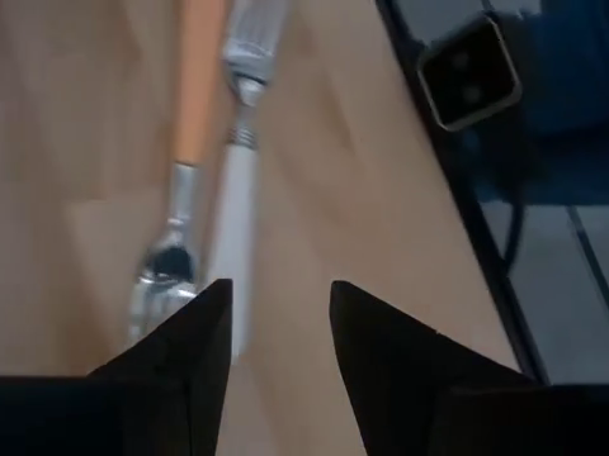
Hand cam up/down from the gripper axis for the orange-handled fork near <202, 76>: Up
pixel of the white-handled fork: <234, 189>
